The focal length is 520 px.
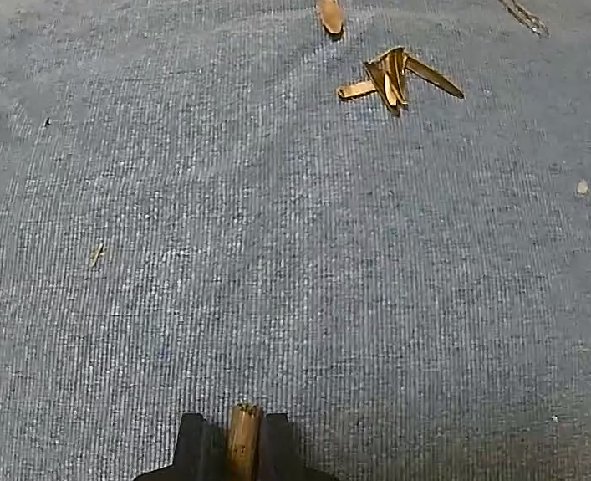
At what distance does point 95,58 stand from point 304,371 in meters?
0.132

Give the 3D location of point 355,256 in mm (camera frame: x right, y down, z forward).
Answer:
(17, 4, 141)

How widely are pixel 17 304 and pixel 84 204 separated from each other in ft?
0.120

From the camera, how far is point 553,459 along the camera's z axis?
0.120 m

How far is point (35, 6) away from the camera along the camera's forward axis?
0.185m

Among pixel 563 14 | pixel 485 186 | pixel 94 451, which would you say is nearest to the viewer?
pixel 94 451

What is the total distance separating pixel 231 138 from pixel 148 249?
1.69 inches

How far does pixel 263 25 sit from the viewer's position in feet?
0.568

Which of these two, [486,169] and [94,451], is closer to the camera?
[94,451]

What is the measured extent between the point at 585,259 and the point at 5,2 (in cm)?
25.0

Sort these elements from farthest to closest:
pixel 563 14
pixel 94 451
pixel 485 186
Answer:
1. pixel 563 14
2. pixel 485 186
3. pixel 94 451

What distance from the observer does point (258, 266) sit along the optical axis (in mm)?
140

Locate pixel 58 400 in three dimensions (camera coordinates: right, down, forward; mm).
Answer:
(-65, 43, 125)

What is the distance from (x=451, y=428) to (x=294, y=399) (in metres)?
0.043

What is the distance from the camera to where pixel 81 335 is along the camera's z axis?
0.132m

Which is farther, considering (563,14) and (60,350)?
(563,14)

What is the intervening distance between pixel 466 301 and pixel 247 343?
0.201 feet

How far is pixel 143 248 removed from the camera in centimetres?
14.2

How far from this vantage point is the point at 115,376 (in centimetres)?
12.8

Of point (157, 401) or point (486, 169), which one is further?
point (486, 169)

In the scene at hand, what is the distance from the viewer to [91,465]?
11.9cm

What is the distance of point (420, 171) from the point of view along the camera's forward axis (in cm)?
15.1

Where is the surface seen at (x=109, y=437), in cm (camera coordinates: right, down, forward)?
(-4.9, 5.2, 12.2)
